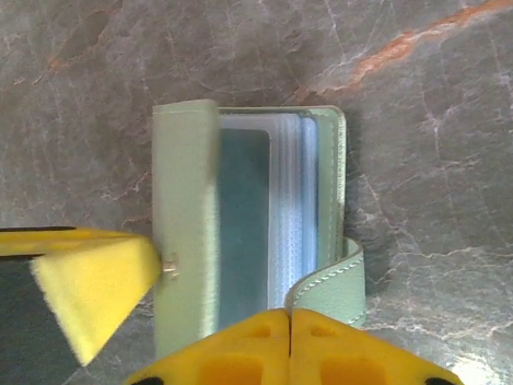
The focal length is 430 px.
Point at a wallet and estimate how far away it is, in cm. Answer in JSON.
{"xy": [248, 179], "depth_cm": 12.2}
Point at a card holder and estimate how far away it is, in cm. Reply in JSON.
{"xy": [187, 223], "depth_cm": 12.7}
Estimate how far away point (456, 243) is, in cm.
12.1
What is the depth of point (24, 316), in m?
0.119
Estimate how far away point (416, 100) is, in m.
0.124
